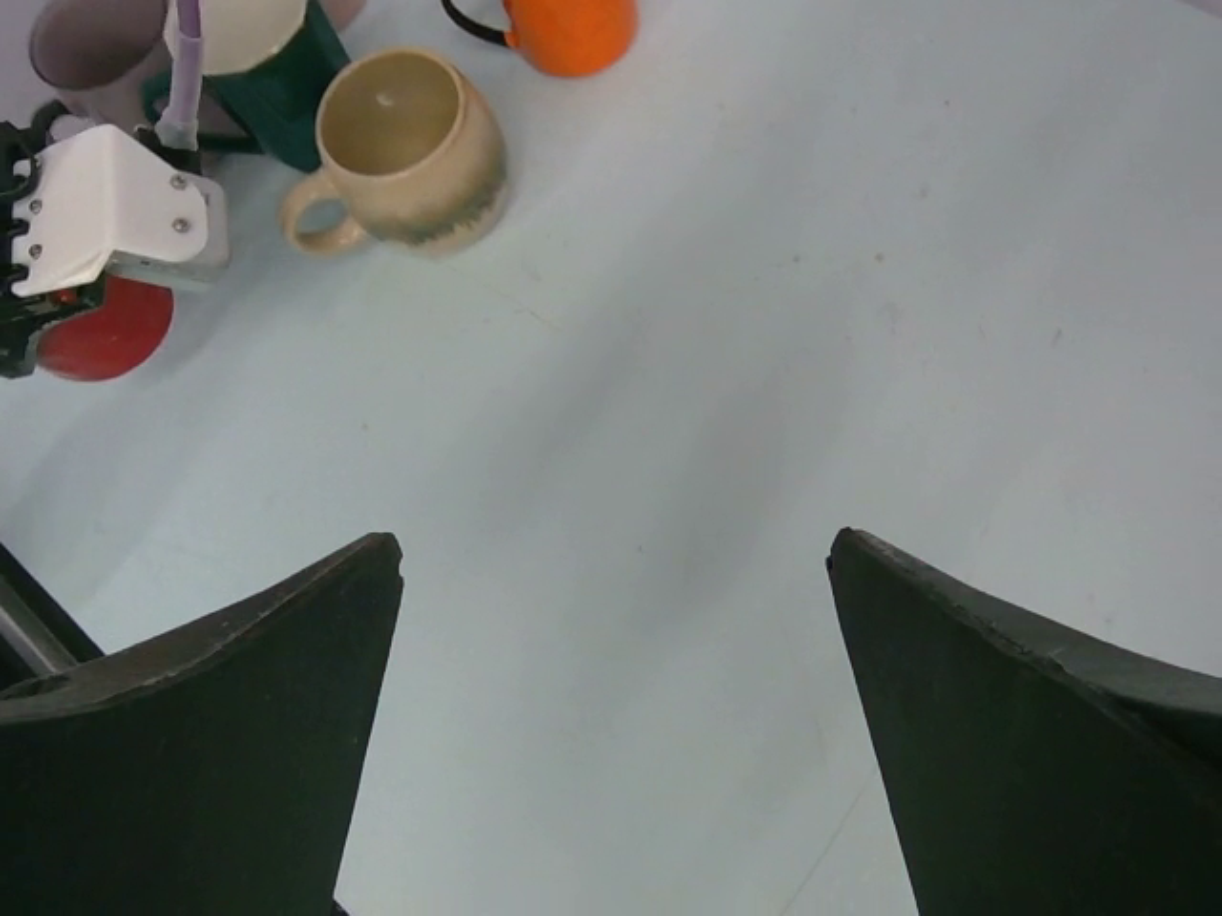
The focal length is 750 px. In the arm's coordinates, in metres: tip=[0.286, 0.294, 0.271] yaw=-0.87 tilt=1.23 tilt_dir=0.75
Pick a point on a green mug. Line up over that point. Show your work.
Green mug: pixel (258, 77)
Going straight down, the gripper lands at: (691, 656)
Offset right in the image ≈ -0.213 m
Offset up in the image ≈ 0.295 m
Image right, in the arm's axes = (cos(yaw), sin(yaw)) = (cos(-0.87), sin(-0.87)) = (0.645, -0.764)
Image up, in the arm's axes = (-sin(yaw), cos(yaw)) = (0.764, 0.645)
Move = offset right × image right + offset up × image up = -0.213 × (0.645, -0.764) + 0.295 × (0.764, 0.645) = (0.088, 0.353) m
Goal = tip + move = (0.286, 0.294) + (0.088, 0.353) = (0.374, 0.647) m
Distance to move = √(0.088² + 0.353²) = 0.364 m
Already lined up (within 0.02 m)? 0.364 ≥ 0.02, so no
